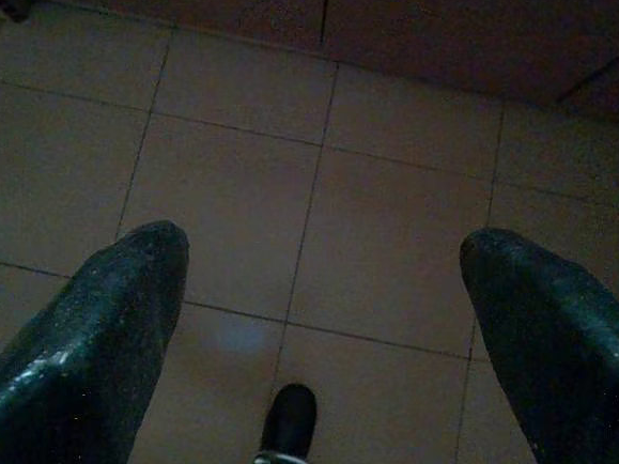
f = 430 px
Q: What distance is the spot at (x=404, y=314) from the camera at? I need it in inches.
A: 27.7 in
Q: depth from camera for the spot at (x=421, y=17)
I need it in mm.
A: 558 mm
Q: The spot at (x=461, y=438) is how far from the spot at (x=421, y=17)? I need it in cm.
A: 62.0 cm
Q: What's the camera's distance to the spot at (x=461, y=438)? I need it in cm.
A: 68.1 cm
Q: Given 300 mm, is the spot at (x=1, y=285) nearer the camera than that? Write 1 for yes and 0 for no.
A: 0
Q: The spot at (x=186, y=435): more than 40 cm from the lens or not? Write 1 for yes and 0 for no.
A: 1
